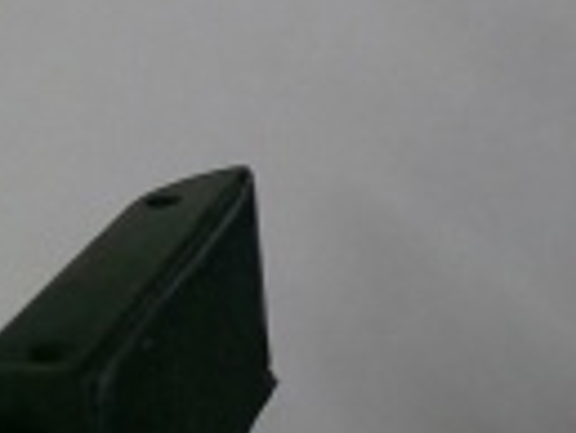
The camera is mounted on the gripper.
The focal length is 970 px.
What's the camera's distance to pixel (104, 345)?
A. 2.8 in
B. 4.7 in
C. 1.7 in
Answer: A. 2.8 in
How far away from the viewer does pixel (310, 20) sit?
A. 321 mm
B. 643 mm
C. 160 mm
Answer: C. 160 mm
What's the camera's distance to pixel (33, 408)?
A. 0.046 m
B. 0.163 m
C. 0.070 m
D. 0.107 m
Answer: C. 0.070 m
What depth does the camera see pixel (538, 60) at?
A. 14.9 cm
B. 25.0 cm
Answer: A. 14.9 cm
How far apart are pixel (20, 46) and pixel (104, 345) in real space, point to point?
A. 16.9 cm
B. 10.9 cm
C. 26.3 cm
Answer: B. 10.9 cm
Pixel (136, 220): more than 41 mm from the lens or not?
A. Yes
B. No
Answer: A. Yes
